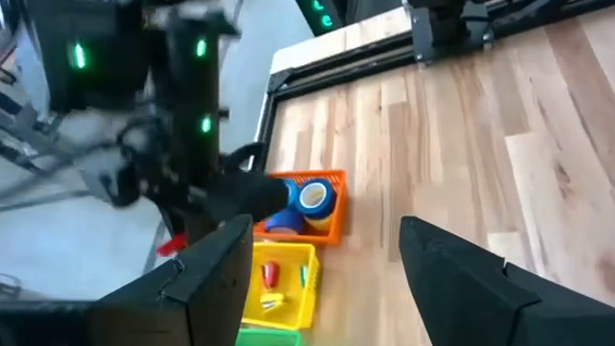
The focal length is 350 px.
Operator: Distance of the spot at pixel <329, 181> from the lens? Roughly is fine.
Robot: Approximately 22 inches
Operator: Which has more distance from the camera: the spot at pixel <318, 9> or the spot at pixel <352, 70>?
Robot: The spot at pixel <318, 9>
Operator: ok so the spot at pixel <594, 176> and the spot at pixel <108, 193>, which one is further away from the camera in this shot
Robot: The spot at pixel <594, 176>
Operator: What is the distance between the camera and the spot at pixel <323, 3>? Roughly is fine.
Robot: Approximately 72 inches
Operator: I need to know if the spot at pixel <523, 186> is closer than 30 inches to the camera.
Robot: Yes
